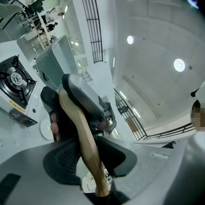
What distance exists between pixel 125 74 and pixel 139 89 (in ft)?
5.750

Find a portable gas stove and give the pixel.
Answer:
[6,87]

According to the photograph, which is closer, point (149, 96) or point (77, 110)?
point (77, 110)

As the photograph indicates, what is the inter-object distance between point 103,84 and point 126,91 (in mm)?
3644

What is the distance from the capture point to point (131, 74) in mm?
4839

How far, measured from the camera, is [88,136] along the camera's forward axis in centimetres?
7.9

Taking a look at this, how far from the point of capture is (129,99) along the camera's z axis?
592.6 cm

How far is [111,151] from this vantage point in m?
0.065

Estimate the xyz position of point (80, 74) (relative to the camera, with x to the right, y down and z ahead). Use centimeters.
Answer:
(-115.2, -156.3, 314.6)

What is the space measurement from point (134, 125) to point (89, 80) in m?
3.714

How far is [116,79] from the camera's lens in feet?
19.996

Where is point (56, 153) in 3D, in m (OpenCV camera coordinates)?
(-0.040, 0.047, 0.039)

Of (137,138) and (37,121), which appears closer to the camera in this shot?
(37,121)

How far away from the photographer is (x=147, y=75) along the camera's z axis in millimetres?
3787

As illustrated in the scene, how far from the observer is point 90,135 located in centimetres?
8.2

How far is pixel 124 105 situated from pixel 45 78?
4.712m

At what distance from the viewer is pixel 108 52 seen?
13.319 feet

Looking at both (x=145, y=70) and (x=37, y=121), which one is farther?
(x=145, y=70)
